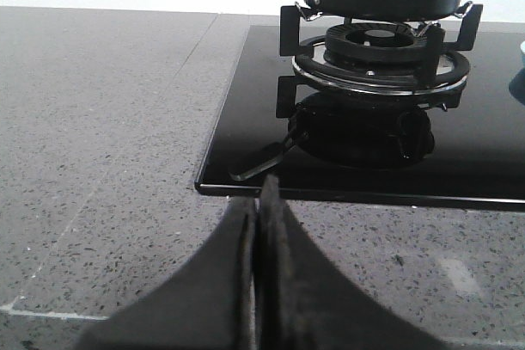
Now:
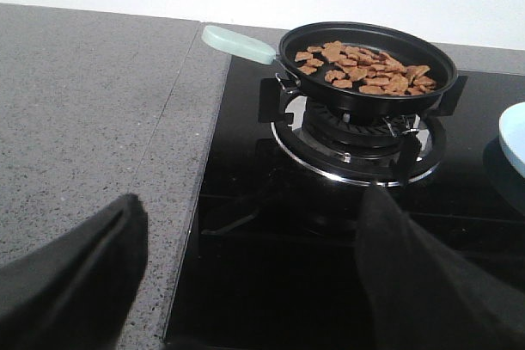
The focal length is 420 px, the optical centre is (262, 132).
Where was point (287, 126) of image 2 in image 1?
[307, 57]
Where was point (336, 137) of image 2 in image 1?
[357, 56]
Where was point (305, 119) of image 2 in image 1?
[325, 52]
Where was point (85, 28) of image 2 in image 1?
[111, 18]
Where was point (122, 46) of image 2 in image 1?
[145, 27]
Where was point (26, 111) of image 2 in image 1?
[56, 62]
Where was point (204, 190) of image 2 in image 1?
[229, 101]
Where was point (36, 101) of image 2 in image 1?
[65, 56]
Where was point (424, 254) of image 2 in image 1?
on the gripper
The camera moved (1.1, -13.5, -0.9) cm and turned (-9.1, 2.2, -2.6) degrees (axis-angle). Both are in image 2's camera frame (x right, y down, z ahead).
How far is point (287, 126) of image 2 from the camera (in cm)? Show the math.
Match in image 1: (307, 57)
Lens distortion: small
Without the rotation = (307, 57) rotated by (9.1, -2.2, 2.6) degrees = (297, -12)
Shift in y = -12 - 126 = -138 px
Pixels from centre = -12 - 132 = -144 px
Depth = (focal length * move down - pixels from centre * move ahead) / shift = (420 * (-13.5) - (-144) * (-0.9)) / (-138) = (-5670 - 129.6) / (-138) = -5799.6 / (-138) = 42.0 cm
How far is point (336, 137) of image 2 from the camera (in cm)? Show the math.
Match in image 1: (357, 56)
Lens distortion: small
Without the rotation = (357, 56) rotated by (9.1, -2.2, 2.6) degrees = (349, -10)
Shift in y = -10 - 137 = -147 px
Pixels from centre = -10 - 132 = -142 px
Depth = (focal length * move down - pixels from centre * move ahead) / shift = (420 * (-13.5) - (-142) * (-0.9)) / (-147) = (-5670 - 127.8) / (-147) = -5797.8 / (-147) = 39.4 cm
